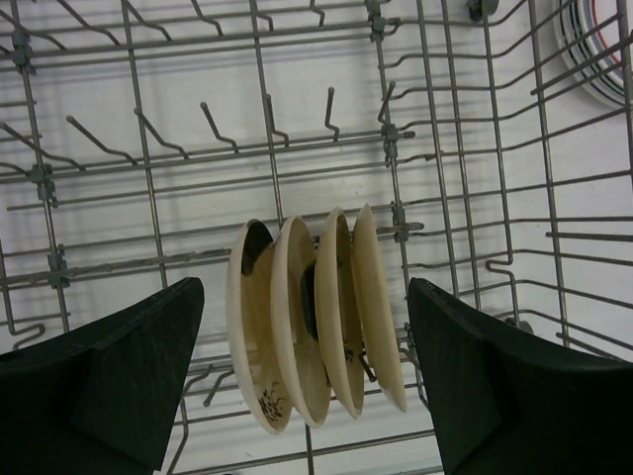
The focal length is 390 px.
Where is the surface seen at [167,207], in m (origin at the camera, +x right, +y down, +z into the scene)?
(-0.144, -0.033, 0.367)

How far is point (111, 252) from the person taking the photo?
365 millimetres

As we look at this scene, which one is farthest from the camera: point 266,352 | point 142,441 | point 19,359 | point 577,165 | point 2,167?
point 577,165

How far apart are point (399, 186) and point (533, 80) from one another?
18.0cm

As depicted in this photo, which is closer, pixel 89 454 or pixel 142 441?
pixel 89 454

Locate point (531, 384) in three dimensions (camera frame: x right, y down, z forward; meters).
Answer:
(0.035, 0.023, 0.062)

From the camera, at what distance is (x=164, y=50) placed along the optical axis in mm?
355

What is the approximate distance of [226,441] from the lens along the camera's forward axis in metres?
0.385

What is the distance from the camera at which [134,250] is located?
367mm

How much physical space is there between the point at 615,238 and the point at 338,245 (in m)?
0.187

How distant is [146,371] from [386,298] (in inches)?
5.74

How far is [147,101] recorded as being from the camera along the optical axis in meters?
0.358

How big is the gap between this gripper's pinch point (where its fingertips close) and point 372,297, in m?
0.086

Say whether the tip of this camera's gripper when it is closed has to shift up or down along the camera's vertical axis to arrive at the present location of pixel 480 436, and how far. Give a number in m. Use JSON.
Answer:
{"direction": "down", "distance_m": 0.025}

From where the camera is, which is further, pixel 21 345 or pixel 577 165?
pixel 577 165

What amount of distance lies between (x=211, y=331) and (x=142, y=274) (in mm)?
85

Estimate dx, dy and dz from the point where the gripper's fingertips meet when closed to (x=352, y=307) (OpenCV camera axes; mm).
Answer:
(26, 23, 86)

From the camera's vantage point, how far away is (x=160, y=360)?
0.356ft

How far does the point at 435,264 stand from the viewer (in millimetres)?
374

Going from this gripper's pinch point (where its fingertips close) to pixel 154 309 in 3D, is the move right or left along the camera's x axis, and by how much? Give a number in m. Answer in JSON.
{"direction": "left", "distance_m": 0.040}

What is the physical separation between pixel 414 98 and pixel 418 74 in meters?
0.023

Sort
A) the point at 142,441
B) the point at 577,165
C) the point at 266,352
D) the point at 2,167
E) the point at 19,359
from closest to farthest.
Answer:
the point at 19,359 → the point at 142,441 → the point at 266,352 → the point at 2,167 → the point at 577,165

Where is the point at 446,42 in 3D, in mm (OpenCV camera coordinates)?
(121, -190, 363)

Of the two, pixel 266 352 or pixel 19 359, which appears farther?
pixel 266 352

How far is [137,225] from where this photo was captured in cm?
36.6

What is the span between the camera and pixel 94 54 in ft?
1.142

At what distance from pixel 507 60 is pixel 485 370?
40.4 centimetres
